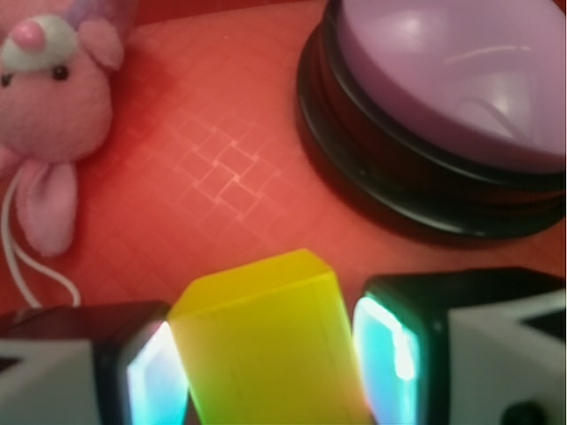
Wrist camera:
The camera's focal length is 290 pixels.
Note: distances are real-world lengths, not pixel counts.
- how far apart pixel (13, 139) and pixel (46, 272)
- 0.035 m.
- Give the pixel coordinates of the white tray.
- I don't see any white tray in this image.
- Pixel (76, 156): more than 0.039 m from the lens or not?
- Yep.
